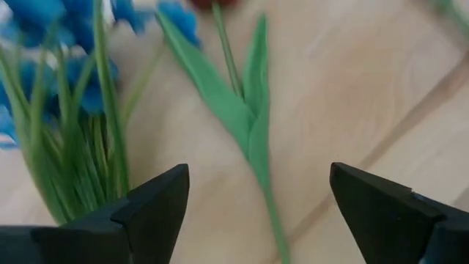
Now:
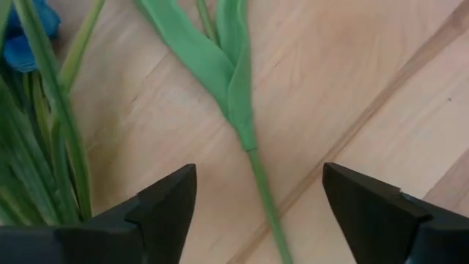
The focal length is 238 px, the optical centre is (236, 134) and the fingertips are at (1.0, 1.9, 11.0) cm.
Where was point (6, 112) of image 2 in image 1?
[77, 146]
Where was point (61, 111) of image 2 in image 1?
[117, 145]
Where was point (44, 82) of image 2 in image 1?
[107, 123]
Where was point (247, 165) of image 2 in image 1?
[262, 201]
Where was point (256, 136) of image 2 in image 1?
[272, 176]
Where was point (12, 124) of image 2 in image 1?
[80, 155]
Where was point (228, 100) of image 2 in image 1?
[249, 146]
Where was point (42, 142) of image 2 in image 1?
[99, 171]
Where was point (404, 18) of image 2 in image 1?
[400, 83]
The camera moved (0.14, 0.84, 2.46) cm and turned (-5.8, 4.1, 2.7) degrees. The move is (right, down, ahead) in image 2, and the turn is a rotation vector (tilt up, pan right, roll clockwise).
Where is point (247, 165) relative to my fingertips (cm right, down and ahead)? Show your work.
Match in image 1: (262, 201)
Lens distortion: small
Corrected for the turn = (262, 201) rotated by (5.8, -4.1, -2.7) degrees = (247, 174)
Parallax in y = 174 - 165 = 9 px, too small to triangulate
Depth ≈ 11.7 cm
Right of the camera = (x - centre x) · depth / focal length = (247 - 236) · 11.7 / 238 = 0.5 cm
Down from the camera = (y - centre y) · depth / focal length = (165 - 134) · 11.7 / 238 = 1.5 cm
Offset = (right, down, depth) - fingertips = (0.5, 1.5, 11.7) - (1.0, 1.9, 11.0) = (-0.5, -0.4, 0.7) cm
Between the fingers? maybe
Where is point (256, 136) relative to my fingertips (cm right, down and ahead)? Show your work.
Match in image 1: (272, 176)
Lens distortion: small
Corrected for the turn = (272, 176) rotated by (5.8, -4.1, -2.7) degrees = (256, 150)
Parallax in y = 150 - 136 = 14 px
Pixels from centre = 150 - 134 = 16 px
Depth = (focal length · move down - pixels from centre · move ahead) / parallax = (238 · 0.84 - 16 · 2.46) / 14 = (199.92 - 39.36) / 14 = 160.56 / 14 = 11.5 cm
Right of the camera = (x - centre x) · depth / focal length = (256 - 236) · 11.5 / 238 = 1.0 cm
Down from the camera = (y - centre y) · depth / focal length = (136 - 134) · 11.5 / 238 = 0.1 cm
Offset = (right, down, depth) - fingertips = (1.0, 0.1, 11.5) - (1.0, 1.9, 11.0) = (0.0, -1.8, 0.5) cm
Between the fingers? maybe
